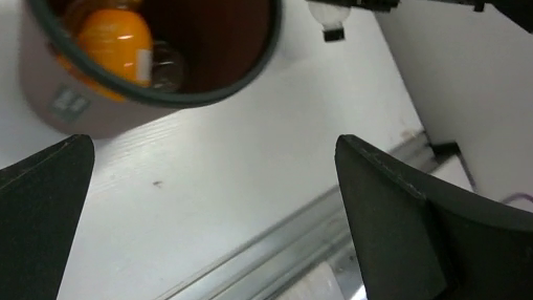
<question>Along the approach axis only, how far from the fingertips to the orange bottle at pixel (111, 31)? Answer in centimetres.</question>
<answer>17.8 centimetres</answer>
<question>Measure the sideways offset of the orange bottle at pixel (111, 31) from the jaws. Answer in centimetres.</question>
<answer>9.2 centimetres to the left</answer>
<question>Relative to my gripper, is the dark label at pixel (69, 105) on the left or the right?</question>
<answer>left</answer>
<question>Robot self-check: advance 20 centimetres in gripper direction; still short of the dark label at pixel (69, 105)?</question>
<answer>no</answer>
